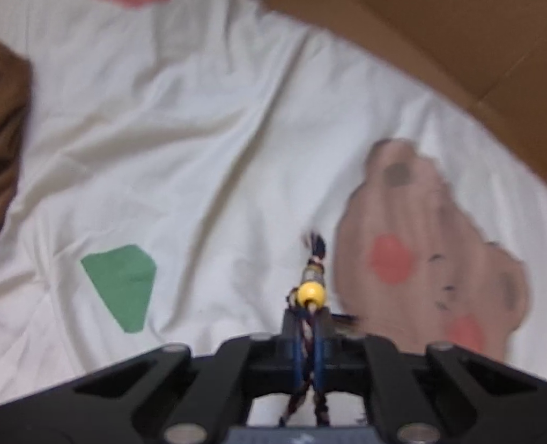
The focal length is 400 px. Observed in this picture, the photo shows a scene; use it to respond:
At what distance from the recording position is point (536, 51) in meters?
0.364

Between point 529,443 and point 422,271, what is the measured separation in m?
0.229

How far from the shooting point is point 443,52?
438mm

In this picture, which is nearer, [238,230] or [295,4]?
[238,230]

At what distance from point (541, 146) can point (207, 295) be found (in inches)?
17.76

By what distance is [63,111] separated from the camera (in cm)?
22.6

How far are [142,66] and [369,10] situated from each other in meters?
0.320

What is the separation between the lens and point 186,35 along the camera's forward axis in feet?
0.904

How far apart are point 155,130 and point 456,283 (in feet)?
0.787

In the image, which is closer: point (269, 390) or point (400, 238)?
point (269, 390)

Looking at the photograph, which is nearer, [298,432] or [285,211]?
[298,432]

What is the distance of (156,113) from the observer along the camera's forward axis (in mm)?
248

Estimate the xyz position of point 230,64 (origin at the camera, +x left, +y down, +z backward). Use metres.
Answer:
(0.035, -0.121, -0.285)

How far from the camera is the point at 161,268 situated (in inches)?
8.65

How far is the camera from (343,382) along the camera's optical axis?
0.298 ft

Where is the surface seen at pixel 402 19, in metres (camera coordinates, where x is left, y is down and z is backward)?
(-0.160, -0.261, -0.437)

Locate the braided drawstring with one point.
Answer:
(306, 361)

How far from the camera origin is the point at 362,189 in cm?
27.9
